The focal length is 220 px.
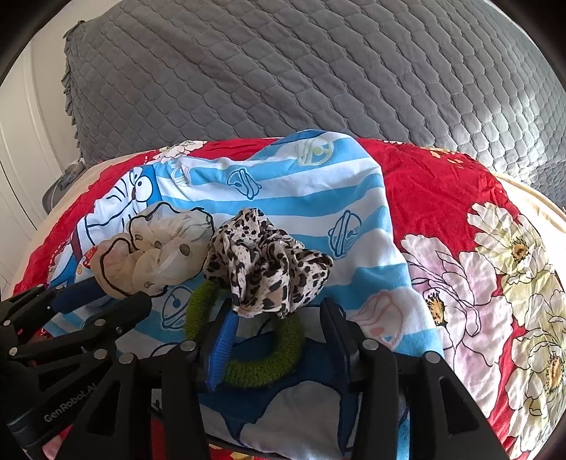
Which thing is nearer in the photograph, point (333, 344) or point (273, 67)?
point (333, 344)

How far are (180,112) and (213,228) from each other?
38.4 centimetres

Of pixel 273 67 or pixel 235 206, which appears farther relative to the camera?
pixel 273 67

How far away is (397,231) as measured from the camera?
175 millimetres

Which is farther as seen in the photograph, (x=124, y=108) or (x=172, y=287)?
(x=124, y=108)

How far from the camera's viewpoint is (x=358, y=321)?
10.1 cm

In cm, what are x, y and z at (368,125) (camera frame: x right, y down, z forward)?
(17.0, -23.6, 35.0)

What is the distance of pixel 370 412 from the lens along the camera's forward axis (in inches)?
1.71

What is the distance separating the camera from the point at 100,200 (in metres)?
0.186

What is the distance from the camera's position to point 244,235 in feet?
0.494

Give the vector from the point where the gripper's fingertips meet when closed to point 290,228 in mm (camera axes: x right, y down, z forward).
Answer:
(7, -53, 60)

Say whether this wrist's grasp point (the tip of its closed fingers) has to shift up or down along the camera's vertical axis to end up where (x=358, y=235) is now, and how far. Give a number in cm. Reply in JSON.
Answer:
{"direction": "up", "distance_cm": 4.4}

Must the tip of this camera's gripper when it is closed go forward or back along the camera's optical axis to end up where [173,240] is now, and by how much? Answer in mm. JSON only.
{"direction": "forward", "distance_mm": 20}

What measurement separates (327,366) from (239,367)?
0.047 metres

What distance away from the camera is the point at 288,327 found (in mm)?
116

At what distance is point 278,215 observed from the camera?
0.656 ft

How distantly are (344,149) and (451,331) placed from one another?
0.547 feet

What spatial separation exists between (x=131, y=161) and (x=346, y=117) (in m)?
0.437

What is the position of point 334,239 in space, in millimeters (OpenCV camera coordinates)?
(43, -6, 173)

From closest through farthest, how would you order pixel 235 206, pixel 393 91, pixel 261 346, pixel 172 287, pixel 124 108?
pixel 261 346
pixel 172 287
pixel 235 206
pixel 393 91
pixel 124 108

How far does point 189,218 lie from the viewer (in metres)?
0.170

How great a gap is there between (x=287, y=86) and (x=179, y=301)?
39.6 cm

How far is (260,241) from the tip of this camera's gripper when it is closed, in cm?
4.9

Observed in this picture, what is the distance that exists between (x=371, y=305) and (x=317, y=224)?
0.101m

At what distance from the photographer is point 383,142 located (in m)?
0.303

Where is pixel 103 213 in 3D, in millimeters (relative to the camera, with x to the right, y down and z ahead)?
(-203, -39, 185)

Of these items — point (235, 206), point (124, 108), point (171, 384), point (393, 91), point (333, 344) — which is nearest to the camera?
point (171, 384)
